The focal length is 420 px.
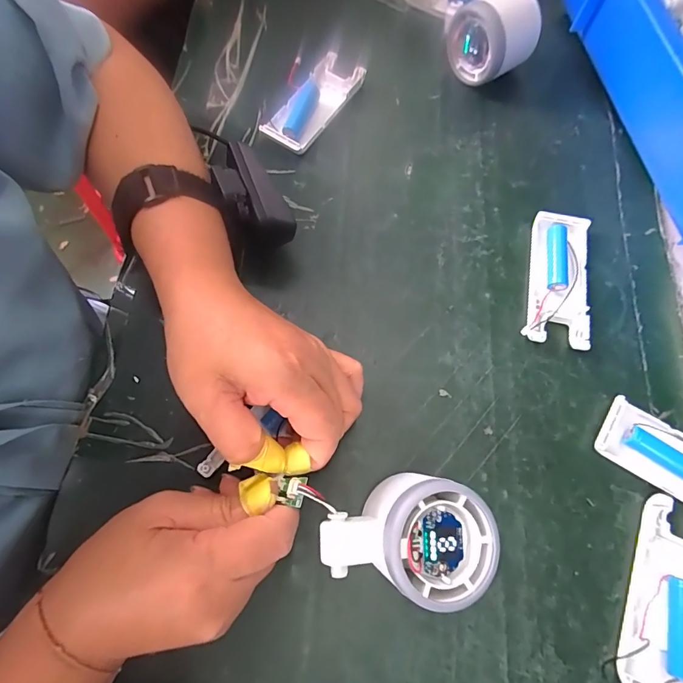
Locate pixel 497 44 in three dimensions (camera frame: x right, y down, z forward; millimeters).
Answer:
(122, -233, 328)

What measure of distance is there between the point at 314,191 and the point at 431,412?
193 millimetres

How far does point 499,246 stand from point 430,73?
18.1 cm

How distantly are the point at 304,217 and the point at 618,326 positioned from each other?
245 millimetres

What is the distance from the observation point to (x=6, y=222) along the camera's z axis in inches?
8.65

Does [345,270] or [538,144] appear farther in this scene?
[538,144]

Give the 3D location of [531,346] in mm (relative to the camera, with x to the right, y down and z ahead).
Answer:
(133, 3, 294)

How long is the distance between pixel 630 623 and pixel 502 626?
0.07m

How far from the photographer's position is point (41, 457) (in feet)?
0.83

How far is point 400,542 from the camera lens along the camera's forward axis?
0.20 metres

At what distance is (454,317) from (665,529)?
180 millimetres

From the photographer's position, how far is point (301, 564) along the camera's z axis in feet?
0.82

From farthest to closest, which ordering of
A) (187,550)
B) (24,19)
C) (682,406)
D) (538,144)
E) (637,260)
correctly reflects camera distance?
(538,144), (637,260), (682,406), (24,19), (187,550)

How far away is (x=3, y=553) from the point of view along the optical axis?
0.24 metres

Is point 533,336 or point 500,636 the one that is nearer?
point 500,636

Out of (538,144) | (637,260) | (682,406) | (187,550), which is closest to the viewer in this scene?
(187,550)

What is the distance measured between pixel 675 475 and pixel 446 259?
0.20m

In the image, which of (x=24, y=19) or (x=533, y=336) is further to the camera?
(x=533, y=336)

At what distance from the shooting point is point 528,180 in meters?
0.34

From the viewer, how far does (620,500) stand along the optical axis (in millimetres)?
264

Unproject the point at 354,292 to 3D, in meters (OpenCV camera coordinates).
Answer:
(0.010, -0.036, 0.306)

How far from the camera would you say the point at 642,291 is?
0.31 meters

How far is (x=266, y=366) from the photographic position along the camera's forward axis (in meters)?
0.20
